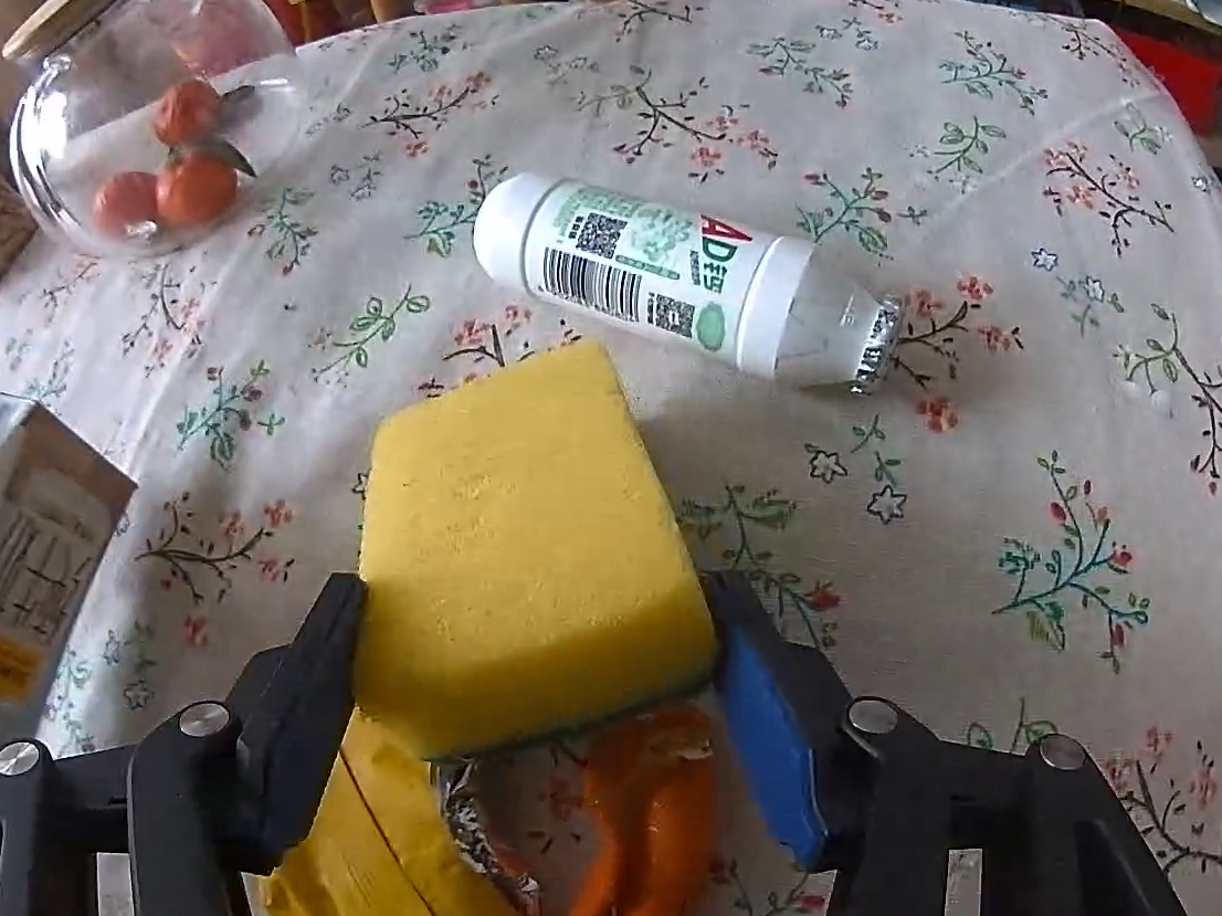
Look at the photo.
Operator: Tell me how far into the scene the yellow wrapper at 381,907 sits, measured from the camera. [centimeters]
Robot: About 11.3 centimeters.
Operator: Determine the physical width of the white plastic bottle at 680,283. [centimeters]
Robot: Something like 3.2 centimeters.
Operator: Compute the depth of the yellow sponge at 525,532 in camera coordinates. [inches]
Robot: It's roughly 4.6 inches from the lens.
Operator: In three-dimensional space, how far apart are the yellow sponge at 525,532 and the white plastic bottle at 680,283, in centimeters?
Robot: I get 7.2 centimeters.
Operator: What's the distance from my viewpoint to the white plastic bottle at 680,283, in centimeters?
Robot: Maybe 15.5 centimeters.
